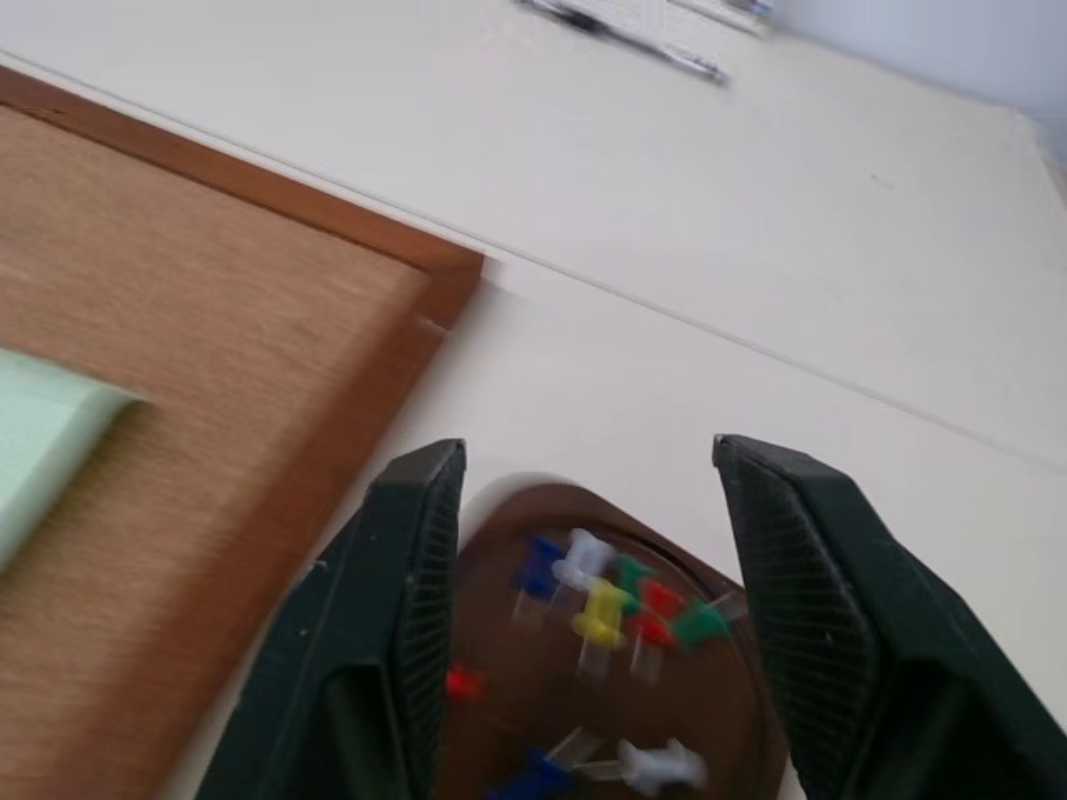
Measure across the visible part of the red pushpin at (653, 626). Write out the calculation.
True span ≈ 2.3 cm
Edge pixels: (638, 675), (666, 587)
Apparent span = √((666 - 638)² + (675 - 587)²) = 92 px
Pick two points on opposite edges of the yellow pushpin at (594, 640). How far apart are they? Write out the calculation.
True span ≈ 2.2 cm
Edge pixels: (580, 672), (618, 588)
Apparent span = √((618 - 580)² + (672 - 588)²) = 92 px
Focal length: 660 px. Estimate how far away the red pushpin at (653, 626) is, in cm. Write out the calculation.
Distance from the camera = focal length · true span / apparent span = 660 · 2.3 / 92 = 16.5 cm
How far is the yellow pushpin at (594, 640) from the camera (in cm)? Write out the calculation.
Distance from the camera = focal length · true span / apparent span = 660 · 2.2 / 92 = 15.8 cm
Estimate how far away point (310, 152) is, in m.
0.266
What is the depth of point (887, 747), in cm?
6.2
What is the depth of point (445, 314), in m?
0.207
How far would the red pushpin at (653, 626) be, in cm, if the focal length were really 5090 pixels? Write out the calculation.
Distance from the camera = focal length · true span / apparent span = 5090 · 2.3 / 92 = 127.2 cm
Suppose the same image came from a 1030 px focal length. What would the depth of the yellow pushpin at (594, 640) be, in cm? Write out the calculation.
Distance from the camera = focal length · true span / apparent span = 1030 · 2.2 / 92 = 24.6 cm
